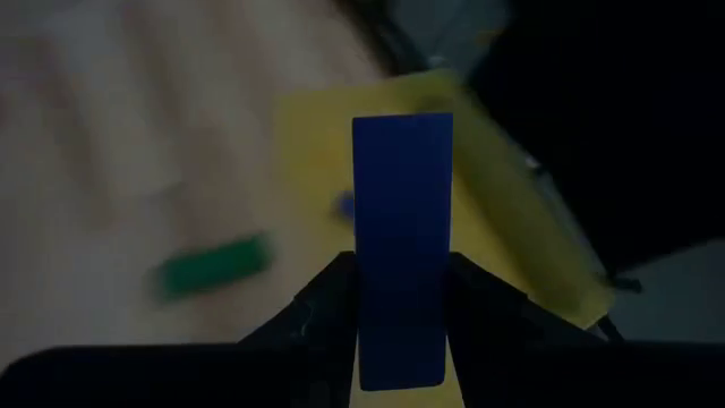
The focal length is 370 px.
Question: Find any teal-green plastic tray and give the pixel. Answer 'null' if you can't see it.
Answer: null

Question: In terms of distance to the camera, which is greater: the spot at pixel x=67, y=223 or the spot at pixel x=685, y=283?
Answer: the spot at pixel x=685, y=283

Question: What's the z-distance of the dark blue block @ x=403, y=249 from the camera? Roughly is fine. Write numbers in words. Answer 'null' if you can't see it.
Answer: ninety-three millimetres

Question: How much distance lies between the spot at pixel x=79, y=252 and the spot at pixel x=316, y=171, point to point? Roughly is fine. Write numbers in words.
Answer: one hundred eighty-three millimetres

